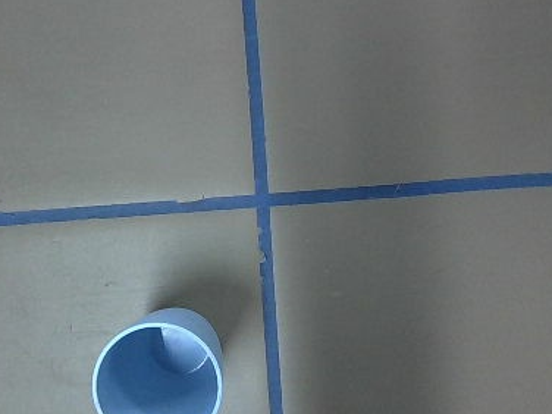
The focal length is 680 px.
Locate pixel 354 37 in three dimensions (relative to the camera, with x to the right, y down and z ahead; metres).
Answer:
(0.058, -0.126, 0.506)

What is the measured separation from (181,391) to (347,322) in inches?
5.23

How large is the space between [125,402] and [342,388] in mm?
166

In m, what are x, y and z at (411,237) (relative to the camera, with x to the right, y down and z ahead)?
(0.101, 0.022, 0.515)

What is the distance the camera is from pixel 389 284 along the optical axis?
0.516 meters

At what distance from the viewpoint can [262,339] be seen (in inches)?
20.38

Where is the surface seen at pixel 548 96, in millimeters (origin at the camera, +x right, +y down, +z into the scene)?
(201, -82, 511)

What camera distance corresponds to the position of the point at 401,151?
0.511 metres

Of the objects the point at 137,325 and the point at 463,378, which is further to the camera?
the point at 463,378

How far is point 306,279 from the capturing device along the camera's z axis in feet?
1.691

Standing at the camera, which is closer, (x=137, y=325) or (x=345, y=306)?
(x=137, y=325)

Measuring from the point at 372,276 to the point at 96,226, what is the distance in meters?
0.212

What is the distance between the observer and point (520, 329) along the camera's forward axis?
1.705ft

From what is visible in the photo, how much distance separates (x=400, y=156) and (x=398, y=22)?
0.099 metres

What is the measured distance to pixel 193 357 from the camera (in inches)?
20.28

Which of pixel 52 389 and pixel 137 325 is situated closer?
pixel 137 325

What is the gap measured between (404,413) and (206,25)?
0.327 metres

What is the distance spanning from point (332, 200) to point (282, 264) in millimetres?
61

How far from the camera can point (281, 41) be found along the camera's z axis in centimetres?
50.5

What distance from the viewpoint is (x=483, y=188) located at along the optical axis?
514mm

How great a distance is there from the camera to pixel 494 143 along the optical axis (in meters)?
0.512
